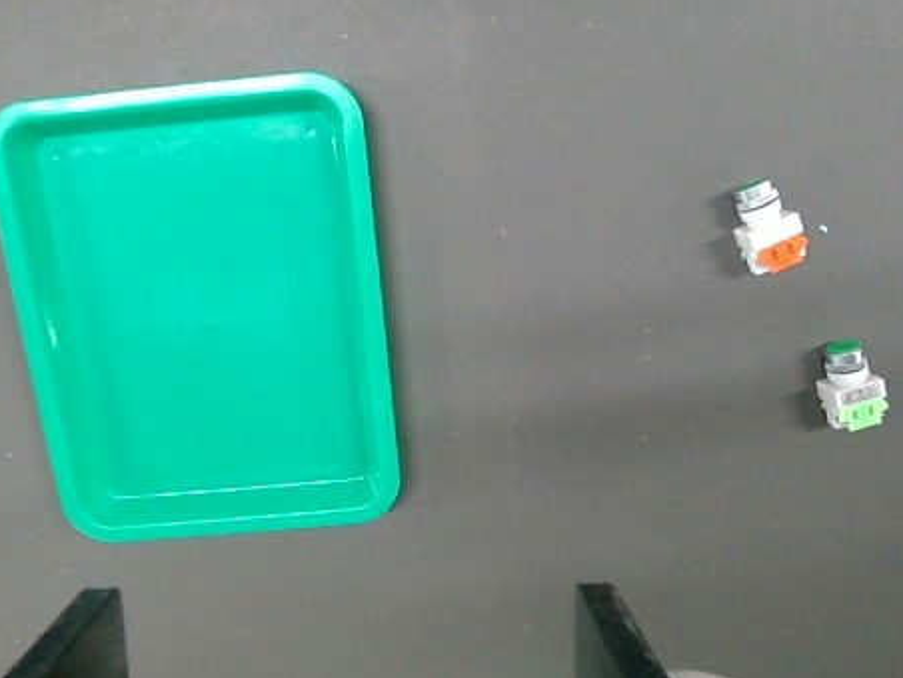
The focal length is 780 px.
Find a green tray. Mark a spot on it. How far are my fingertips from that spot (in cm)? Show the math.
Where the fingertips would meet: pixel (353, 637), depth ≈ 16.4 cm
Green tray: pixel (188, 245), depth ≈ 57.1 cm
Ahead = object depth - fingertip depth = 57.1 - 16.4 = 40.7 cm
Right of the fingertips ≈ -14.7 cm
Down from the fingertips ≈ -13.6 cm
Straight-line distance = sqrt(ahead^2 + right^2 + down^2) = sqrt(40.7^2 + (-14.7)^2 + (-13.6)^2) = 45.4 cm
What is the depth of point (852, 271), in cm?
57.2
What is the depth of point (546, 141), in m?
0.550
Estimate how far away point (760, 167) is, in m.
0.553
